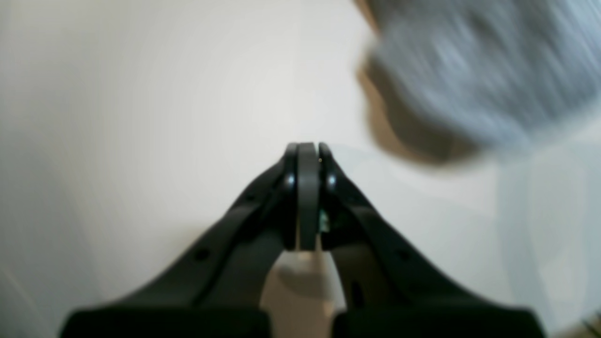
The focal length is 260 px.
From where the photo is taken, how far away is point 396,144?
4.68 inches

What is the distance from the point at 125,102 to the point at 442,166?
205 mm

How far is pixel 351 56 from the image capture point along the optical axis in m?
0.12

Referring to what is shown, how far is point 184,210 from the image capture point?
177mm

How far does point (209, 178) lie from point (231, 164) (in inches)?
0.81

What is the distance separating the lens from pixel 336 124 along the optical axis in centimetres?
12.7

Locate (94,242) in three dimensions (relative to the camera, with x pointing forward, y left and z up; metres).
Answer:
(0.211, 0.177, -0.059)

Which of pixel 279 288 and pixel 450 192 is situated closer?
pixel 450 192

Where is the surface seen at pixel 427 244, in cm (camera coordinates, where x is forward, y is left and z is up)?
(12.2, -5.8, -3.5)

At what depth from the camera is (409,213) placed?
0.402 feet

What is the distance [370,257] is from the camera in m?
0.07

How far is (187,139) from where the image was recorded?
0.16m

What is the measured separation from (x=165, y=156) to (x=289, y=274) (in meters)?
0.12

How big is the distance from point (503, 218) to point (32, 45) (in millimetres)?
339

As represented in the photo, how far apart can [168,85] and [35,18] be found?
144 millimetres

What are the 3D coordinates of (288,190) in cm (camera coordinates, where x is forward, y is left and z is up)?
(9.6, 0.6, -0.7)

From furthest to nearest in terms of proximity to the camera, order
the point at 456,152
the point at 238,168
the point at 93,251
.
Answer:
the point at 93,251 → the point at 238,168 → the point at 456,152

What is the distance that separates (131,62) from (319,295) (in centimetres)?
19.4

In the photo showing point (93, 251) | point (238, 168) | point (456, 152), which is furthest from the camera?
point (93, 251)

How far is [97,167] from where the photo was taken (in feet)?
0.66

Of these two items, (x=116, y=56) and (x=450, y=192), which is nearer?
(x=450, y=192)

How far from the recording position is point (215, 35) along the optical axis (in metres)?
0.14
